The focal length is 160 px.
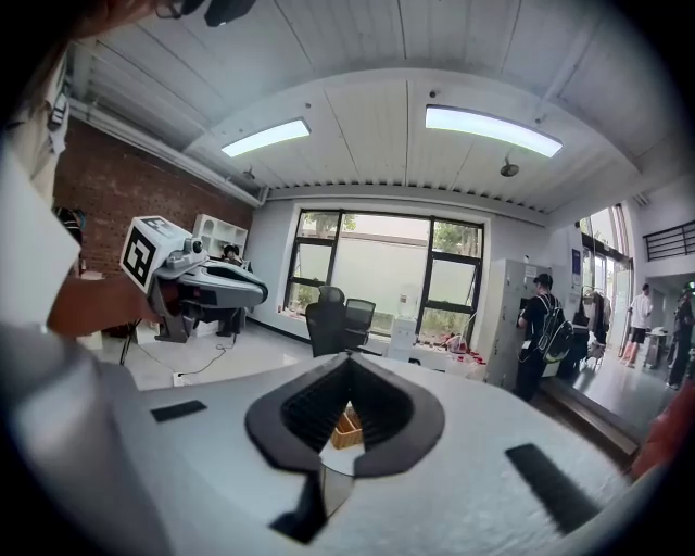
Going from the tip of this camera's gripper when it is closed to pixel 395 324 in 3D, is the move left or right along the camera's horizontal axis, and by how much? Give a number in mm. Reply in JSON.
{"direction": "right", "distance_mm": 651}

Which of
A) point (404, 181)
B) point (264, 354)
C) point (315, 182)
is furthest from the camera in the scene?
point (315, 182)

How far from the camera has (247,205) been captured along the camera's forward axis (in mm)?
3194

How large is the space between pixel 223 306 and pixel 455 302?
316.7cm

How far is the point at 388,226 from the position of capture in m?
2.984

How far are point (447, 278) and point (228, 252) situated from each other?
3.810 meters

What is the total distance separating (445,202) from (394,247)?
115.6cm

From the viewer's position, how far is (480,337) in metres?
2.028

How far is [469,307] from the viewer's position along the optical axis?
243.4cm

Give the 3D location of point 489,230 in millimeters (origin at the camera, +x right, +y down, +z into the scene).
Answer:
(2345, -721, 2216)

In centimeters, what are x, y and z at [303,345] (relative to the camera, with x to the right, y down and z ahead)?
(-82.2, 129.8, 275.2)

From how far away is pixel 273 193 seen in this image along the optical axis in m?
3.252

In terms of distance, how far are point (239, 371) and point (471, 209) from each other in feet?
13.423

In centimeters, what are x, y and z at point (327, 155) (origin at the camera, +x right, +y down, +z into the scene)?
(-31.5, -169.6, 205.4)

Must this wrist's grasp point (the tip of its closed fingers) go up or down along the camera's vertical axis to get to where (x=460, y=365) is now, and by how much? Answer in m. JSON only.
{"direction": "down", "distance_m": 1.120}

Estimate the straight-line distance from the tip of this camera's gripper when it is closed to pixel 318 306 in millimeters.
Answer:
1223

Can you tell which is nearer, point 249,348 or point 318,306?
point 318,306

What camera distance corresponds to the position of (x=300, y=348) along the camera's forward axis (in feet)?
8.658

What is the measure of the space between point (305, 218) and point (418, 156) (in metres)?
2.529

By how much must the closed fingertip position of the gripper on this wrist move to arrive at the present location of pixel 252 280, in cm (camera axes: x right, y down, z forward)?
(-12.2, -4.4, 9.4)

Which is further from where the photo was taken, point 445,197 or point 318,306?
point 445,197

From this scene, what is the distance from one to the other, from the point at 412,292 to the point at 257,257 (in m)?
3.133

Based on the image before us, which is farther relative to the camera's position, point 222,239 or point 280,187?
point 280,187

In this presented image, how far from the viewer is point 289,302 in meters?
3.372

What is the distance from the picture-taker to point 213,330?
222.9 cm

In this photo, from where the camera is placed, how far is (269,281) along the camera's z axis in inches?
124.80

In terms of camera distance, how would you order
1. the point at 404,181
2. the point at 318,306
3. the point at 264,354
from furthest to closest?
the point at 404,181, the point at 264,354, the point at 318,306
